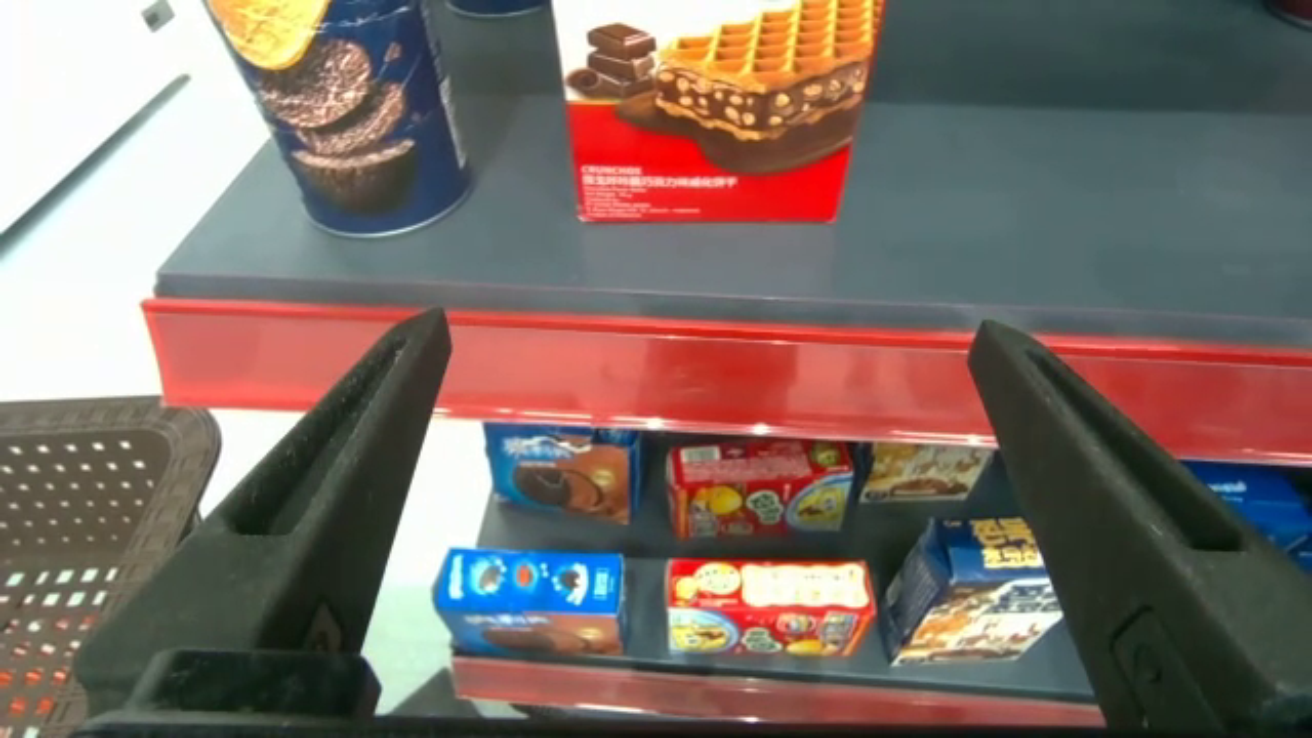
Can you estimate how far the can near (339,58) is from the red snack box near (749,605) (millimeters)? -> 411mm.
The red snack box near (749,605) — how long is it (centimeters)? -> 14.6cm.
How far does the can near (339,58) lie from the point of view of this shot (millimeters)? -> 204mm.
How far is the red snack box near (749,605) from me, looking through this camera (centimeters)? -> 47.6cm.
